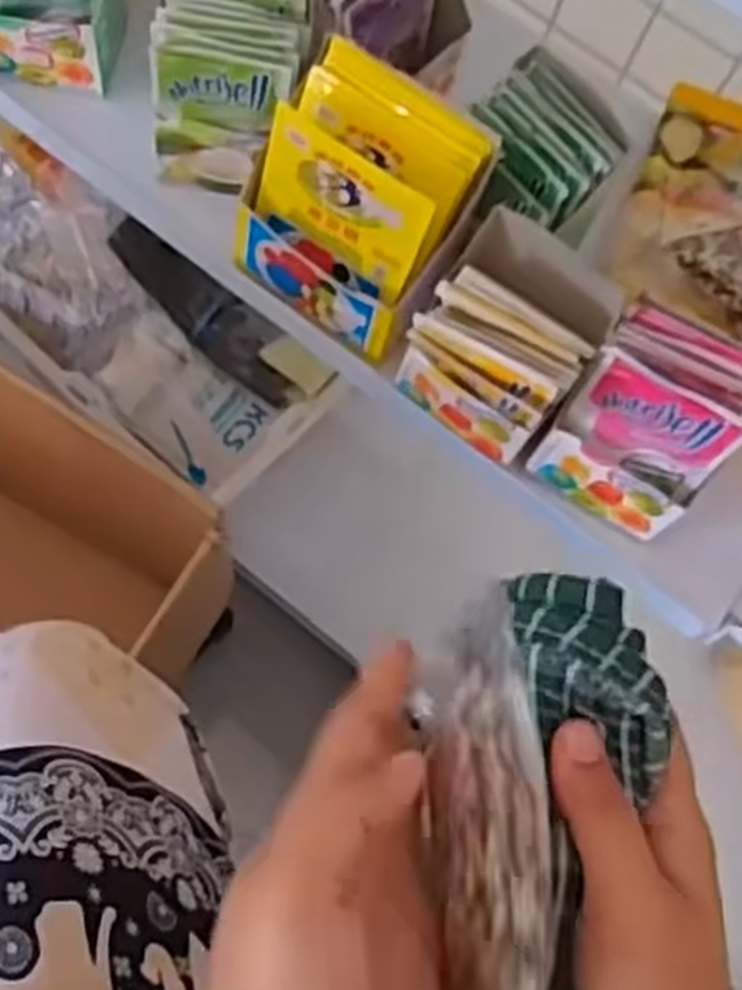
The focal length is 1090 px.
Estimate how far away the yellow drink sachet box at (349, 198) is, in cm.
59.7
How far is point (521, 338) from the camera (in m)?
0.544
